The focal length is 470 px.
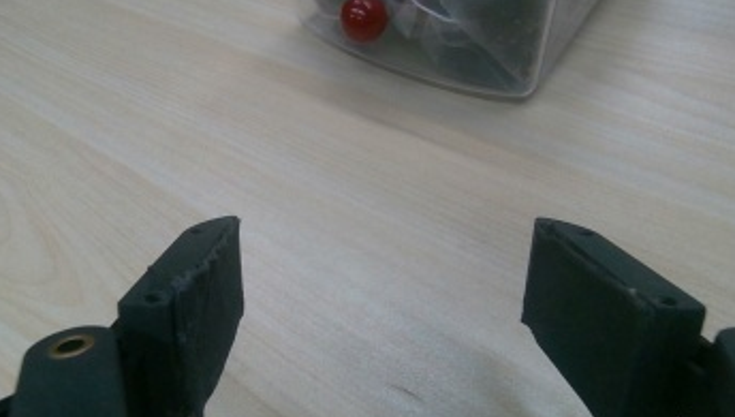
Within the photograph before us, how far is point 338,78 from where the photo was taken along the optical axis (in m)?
0.200

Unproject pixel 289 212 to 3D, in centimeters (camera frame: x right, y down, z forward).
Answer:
(-2.7, 0.2, 15.8)

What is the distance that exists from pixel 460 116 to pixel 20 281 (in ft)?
0.545

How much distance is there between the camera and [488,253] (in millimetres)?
145

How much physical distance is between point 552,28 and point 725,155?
7.2cm

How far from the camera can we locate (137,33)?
0.234 metres

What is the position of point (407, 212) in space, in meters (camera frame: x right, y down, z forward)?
(0.013, 0.001, 0.156)

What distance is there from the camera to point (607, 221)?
15.0cm

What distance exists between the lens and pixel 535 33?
156mm

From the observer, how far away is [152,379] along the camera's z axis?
0.066 metres

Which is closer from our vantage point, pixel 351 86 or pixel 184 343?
pixel 184 343

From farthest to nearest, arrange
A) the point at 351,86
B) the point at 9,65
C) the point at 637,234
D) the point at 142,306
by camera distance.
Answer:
the point at 9,65 > the point at 351,86 > the point at 637,234 > the point at 142,306

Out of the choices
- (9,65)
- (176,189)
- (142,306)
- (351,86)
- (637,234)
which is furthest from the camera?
(9,65)

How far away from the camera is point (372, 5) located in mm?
165

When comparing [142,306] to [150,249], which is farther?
[150,249]

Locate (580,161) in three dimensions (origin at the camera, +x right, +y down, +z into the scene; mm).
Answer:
(73, -16, 165)

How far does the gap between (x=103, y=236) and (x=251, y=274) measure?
0.058 m

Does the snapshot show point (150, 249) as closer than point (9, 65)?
Yes

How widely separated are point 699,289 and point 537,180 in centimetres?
5.5

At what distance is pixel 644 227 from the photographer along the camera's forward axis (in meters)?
0.147

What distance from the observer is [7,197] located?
6.69 inches

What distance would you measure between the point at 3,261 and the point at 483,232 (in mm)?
163

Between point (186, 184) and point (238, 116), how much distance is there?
3.8 cm
